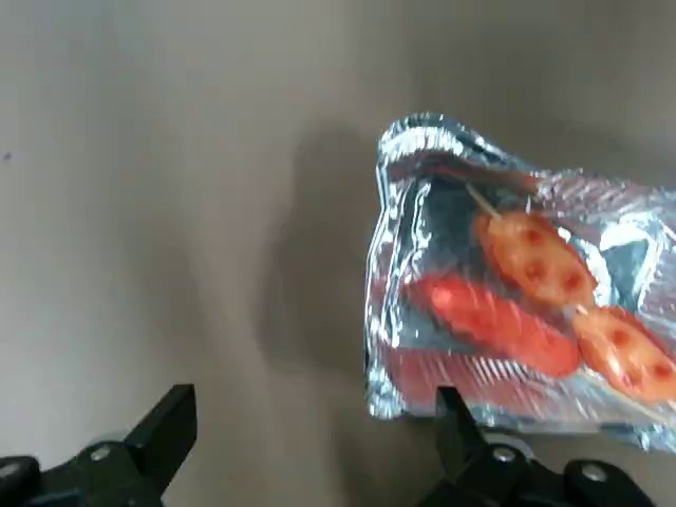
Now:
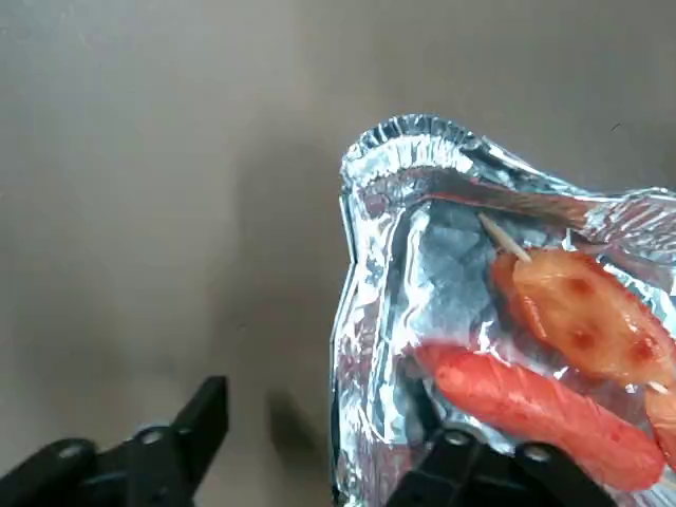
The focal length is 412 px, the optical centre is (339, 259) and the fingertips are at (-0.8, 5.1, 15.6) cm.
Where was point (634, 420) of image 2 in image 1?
[564, 332]
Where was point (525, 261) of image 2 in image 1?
[497, 219]
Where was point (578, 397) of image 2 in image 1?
[527, 315]
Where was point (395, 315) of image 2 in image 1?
[404, 254]
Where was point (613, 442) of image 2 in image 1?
[548, 346]
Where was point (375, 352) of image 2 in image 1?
[389, 279]
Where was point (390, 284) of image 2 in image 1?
[401, 232]
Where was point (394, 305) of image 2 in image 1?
[403, 247]
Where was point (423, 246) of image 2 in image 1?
[426, 206]
